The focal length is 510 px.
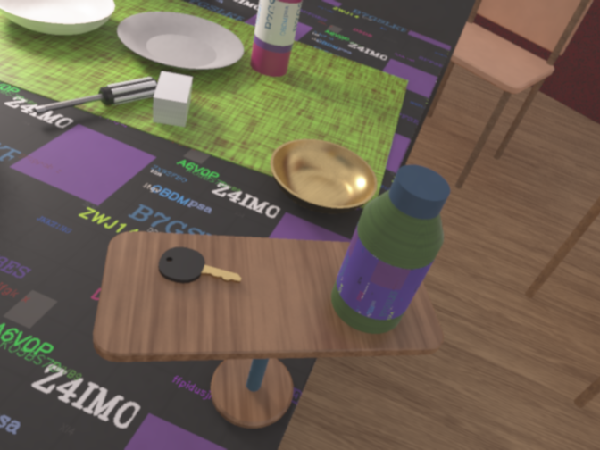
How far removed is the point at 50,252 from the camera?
1.549 ft

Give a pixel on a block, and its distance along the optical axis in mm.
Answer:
[172, 99], 630 mm

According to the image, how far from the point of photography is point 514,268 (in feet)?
5.618

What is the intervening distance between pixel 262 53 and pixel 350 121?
17.2 centimetres

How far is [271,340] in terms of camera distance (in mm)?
298

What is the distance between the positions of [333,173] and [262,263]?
0.317 m

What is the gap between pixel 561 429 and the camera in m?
1.277

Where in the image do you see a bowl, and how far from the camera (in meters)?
(322, 176), 0.633 meters

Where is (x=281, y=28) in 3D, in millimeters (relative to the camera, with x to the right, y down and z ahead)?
(-26, -288, 751)

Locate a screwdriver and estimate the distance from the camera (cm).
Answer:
[110, 95], 63.7 cm

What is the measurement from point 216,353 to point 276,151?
351mm

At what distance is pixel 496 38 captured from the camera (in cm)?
202.0

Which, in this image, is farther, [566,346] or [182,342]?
[566,346]

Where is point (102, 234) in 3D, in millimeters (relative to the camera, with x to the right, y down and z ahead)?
(-187, 9, 499)

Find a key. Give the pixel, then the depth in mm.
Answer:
(189, 267), 321 mm

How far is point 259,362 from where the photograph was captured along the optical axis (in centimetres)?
37.5

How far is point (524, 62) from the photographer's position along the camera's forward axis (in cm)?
189.4

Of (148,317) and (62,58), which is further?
(62,58)

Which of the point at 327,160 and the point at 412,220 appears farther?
the point at 327,160

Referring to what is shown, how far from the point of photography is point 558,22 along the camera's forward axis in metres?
1.867

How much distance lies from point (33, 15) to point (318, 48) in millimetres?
445
